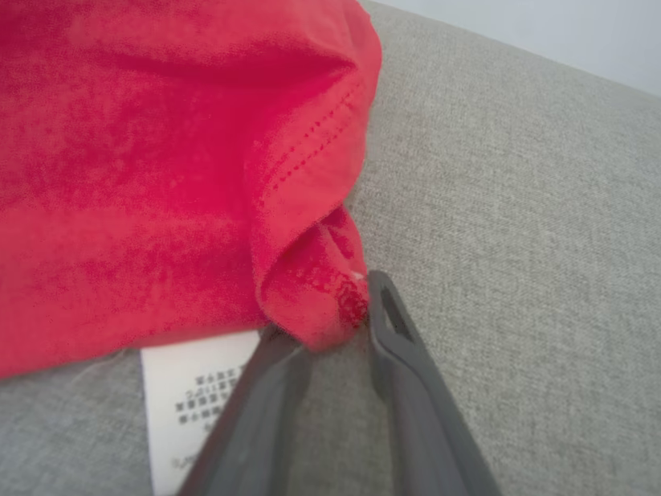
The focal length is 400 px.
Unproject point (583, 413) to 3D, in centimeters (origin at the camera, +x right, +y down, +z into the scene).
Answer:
(6.5, 4.2, 9.2)

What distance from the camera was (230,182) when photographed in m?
0.112

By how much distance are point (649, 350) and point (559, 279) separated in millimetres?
32

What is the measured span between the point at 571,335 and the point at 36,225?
144 mm

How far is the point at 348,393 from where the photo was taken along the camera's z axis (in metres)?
0.089

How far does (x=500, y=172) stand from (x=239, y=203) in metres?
0.098

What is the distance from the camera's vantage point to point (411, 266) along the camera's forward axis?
0.369 ft

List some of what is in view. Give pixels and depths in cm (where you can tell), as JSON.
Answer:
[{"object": "label", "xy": [193, 395], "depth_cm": 8.6}, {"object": "shirt", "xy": [82, 153]}]

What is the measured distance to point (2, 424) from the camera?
79 mm

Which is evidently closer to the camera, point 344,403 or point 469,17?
point 344,403

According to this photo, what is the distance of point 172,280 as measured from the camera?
0.099m

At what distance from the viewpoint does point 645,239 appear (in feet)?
0.443

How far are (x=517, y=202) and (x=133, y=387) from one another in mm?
130

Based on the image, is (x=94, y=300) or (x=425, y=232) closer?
(x=94, y=300)

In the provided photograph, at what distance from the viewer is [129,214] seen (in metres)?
0.104

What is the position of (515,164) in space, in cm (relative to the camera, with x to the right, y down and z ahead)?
(7.3, -3.3, 15.1)

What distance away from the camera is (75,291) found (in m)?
0.095
